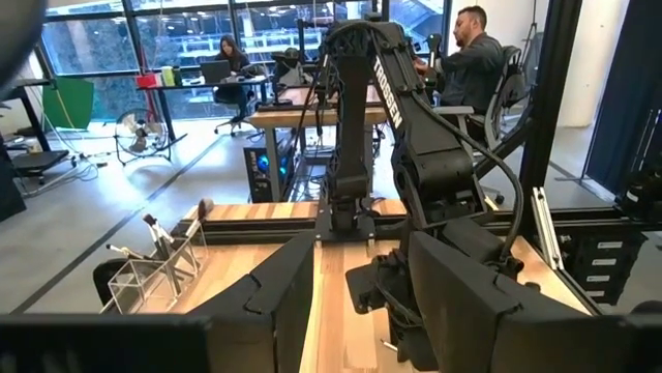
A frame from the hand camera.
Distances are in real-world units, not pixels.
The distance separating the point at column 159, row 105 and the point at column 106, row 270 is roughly 13 ft.
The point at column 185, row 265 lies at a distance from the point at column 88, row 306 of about 5 ft.
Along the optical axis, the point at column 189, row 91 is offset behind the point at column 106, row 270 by 12 ft.
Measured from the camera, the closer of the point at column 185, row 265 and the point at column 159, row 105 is the point at column 185, row 265.
